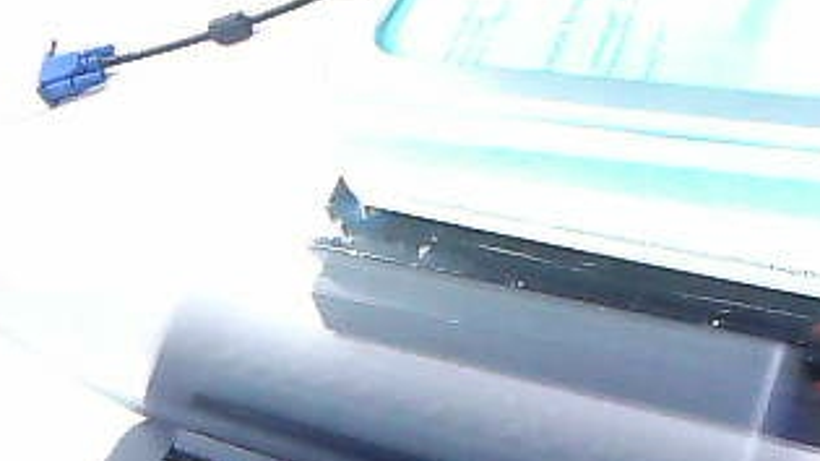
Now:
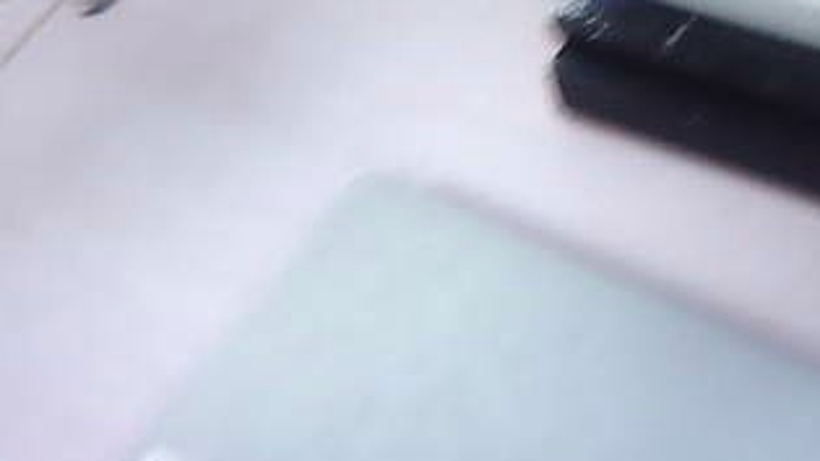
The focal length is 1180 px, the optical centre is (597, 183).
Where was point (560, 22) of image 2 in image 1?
[320, 243]
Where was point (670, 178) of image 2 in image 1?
[435, 382]
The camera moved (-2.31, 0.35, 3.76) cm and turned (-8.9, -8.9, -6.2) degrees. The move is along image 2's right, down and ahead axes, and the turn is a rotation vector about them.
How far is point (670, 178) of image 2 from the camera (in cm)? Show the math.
Match in image 1: (435, 382)
Lens distortion: small
With the camera's turn undone = (435, 382) rotated by (8.9, 8.9, 6.2) degrees = (610, 187)
Parallax in x = 610 - 670 = -60 px
Pixels from centre = 610 - 597 = 13 px
Depth = (focal length × move right - pixels from centre × move ahead) / parallax = (1180 × (-2.31) - 13 × 3.76) / (-60) = (-2725.8 - 48.88) / (-60) = -2774.68 / (-60) = 46.2 cm
